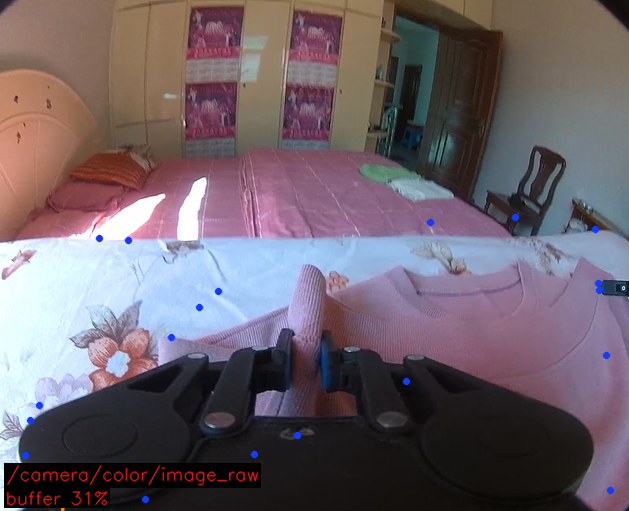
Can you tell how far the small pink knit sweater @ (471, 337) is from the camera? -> 7.7 inches
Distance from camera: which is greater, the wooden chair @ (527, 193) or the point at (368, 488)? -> the wooden chair @ (527, 193)
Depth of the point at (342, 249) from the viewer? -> 10.9 inches
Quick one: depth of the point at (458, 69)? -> 87.2 inches
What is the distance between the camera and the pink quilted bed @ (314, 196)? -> 40.9 inches
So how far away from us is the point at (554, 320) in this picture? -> 8.6 inches
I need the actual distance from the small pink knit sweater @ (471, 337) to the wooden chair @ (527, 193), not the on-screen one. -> 102.1 inches
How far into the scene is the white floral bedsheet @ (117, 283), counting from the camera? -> 7.9 inches
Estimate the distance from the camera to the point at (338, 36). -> 66.6 inches
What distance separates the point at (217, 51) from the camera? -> 61.5 inches
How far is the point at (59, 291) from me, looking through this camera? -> 7.1 inches
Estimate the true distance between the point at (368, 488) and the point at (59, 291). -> 10.2 inches
